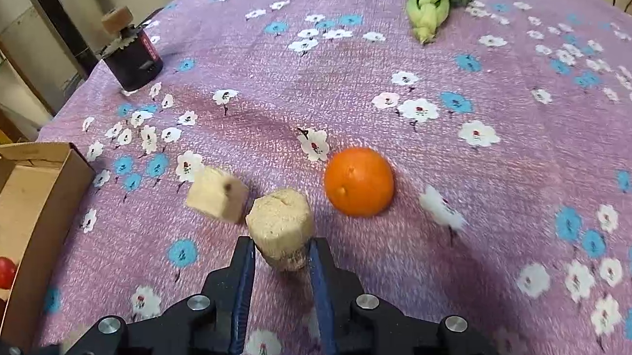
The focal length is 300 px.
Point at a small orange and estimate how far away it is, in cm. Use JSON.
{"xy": [359, 186], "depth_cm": 12.9}
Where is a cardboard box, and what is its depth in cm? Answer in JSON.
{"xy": [28, 194], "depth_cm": 23.5}
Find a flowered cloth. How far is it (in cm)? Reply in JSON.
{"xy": [518, 135], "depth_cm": 14.4}
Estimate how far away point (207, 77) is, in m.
0.26
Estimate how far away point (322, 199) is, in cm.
15.8
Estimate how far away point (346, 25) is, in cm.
26.3
